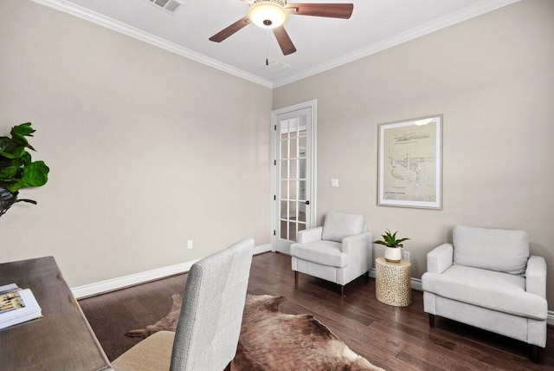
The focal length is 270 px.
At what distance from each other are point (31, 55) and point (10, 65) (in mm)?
196

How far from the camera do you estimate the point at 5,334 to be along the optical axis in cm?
85

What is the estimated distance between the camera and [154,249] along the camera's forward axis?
3.39m

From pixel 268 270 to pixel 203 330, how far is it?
3033mm

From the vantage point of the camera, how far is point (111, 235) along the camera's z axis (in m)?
3.04

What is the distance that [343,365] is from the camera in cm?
183

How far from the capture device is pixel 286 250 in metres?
4.58

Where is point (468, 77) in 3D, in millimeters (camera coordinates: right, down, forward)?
(1989, -1118, 2775)

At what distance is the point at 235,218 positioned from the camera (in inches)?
169

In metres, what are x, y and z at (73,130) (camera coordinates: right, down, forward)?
(-2.12, -0.57, 2.78)

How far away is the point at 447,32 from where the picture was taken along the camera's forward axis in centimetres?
291

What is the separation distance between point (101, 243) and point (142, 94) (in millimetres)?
1808

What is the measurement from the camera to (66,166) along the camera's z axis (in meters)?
2.73

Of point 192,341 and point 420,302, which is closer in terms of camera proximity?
point 192,341

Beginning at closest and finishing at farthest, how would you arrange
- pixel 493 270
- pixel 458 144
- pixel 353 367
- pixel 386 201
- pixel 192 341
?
pixel 192 341
pixel 353 367
pixel 493 270
pixel 458 144
pixel 386 201

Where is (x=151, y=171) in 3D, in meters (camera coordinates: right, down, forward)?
(-1.58, -0.18, 3.35)

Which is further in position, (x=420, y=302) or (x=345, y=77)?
(x=345, y=77)

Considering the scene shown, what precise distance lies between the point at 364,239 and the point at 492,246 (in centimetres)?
122

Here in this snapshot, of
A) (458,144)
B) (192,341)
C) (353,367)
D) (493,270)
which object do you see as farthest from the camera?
(458,144)

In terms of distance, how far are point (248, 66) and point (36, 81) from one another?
2.57 m

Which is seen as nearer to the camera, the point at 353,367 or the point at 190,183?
the point at 353,367

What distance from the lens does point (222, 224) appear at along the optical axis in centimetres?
411

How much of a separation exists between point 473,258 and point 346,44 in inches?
111
